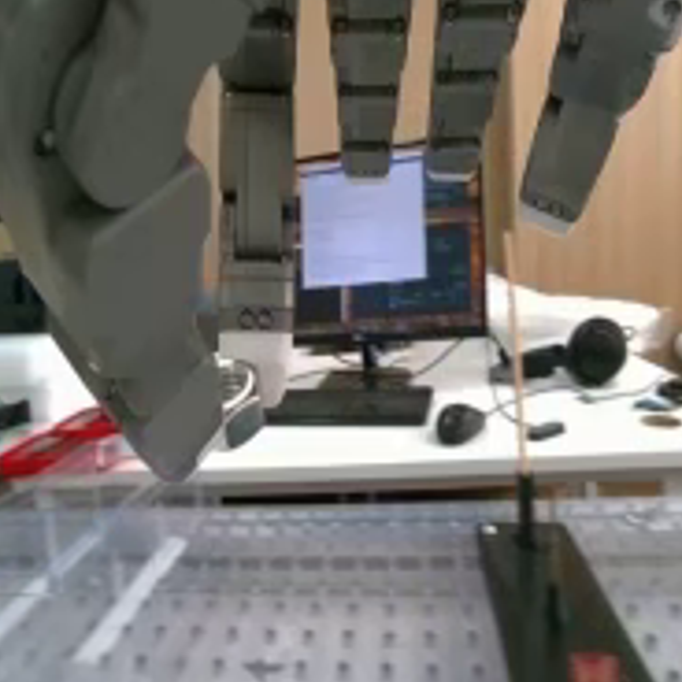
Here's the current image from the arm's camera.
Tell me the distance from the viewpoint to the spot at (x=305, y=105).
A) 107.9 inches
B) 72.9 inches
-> A) 107.9 inches
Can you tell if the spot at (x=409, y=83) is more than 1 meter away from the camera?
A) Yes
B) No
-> A) Yes
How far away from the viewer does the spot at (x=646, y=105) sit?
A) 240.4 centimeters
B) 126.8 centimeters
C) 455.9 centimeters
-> A) 240.4 centimeters
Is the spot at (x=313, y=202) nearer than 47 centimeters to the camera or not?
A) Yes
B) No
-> B) No
